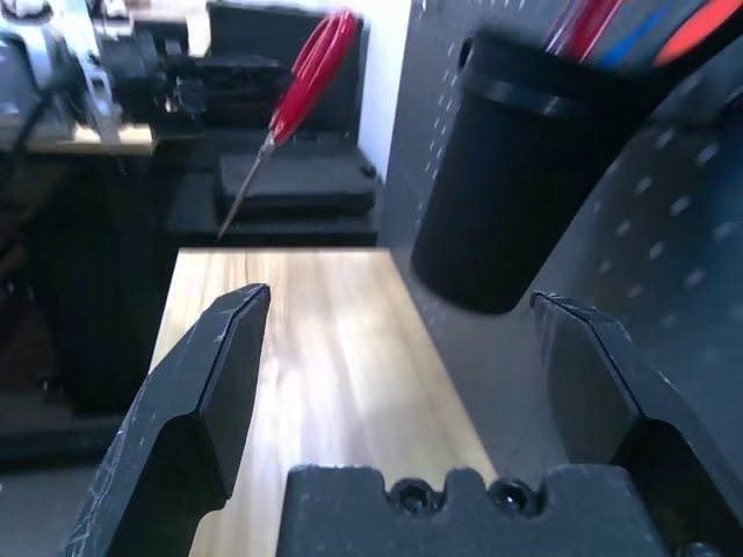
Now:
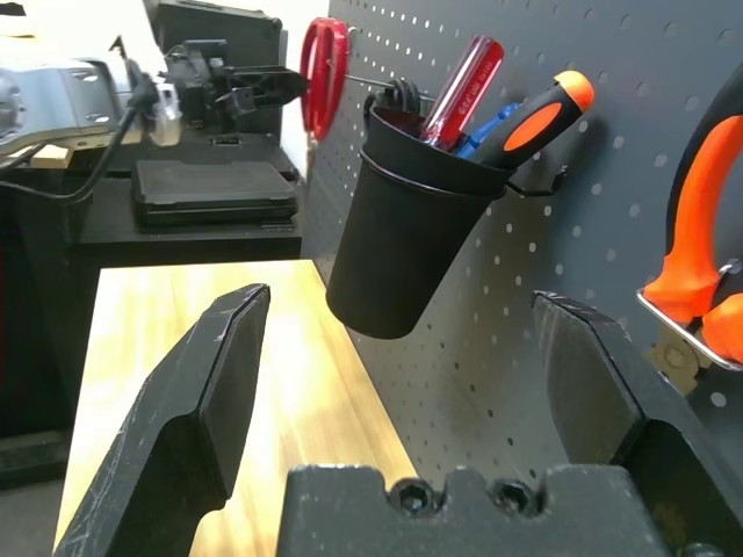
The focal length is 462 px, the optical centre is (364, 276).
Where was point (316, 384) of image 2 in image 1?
[389, 380]
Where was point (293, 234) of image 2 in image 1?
[368, 229]
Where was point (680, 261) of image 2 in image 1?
out of view
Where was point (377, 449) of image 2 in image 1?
[457, 453]
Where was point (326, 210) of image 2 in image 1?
[406, 196]
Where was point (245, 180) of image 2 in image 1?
[322, 174]
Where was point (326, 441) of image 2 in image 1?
[399, 441]
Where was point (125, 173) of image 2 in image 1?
[210, 167]
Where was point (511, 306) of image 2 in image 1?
[642, 286]
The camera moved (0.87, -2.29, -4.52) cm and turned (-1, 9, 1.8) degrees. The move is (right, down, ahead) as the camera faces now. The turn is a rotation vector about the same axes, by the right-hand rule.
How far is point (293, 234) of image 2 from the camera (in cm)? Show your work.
Same point in image 1: (368, 229)
Lens distortion: small
Without the rotation = (368, 229) rotated by (1, -9, -1.8) degrees = (293, 221)
Shift in y = 221 - 234 = -13 px
Pixels from centre = 221 - 276 = -55 px
Depth = (focal length * move down - pixels from centre * move ahead) / shift = (462 * (-2.29) - (-55) * (-4.52)) / (-13) = (-1057.98 - 248.6) / (-13) = -1306.58 / (-13) = 100.5 cm
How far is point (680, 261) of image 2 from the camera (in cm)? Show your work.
Same point in image 1: out of view, so can't triangulate
Depth ≈ 16.1 cm
